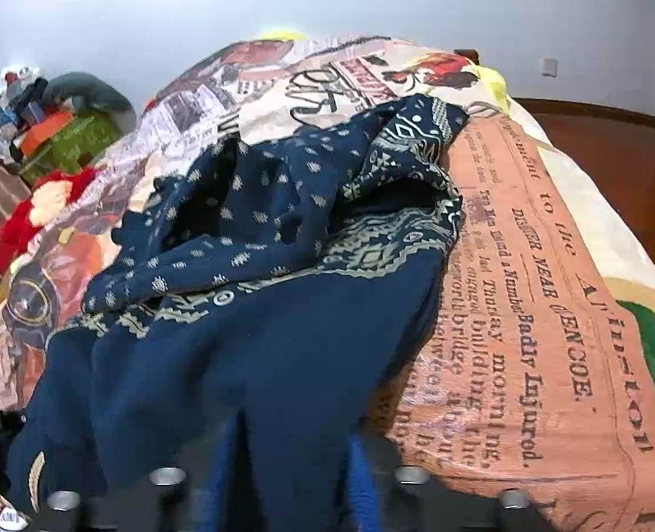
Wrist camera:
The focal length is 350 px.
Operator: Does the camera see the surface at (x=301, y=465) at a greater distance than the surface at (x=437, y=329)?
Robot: no
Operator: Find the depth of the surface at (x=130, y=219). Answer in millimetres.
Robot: 449 millimeters
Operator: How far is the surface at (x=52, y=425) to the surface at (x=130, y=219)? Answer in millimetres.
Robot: 392 millimeters
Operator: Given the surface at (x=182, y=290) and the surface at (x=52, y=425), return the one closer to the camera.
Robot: the surface at (x=52, y=425)
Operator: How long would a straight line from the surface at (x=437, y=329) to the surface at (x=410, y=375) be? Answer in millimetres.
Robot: 25 millimeters
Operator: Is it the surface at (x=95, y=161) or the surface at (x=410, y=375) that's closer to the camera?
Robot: the surface at (x=410, y=375)
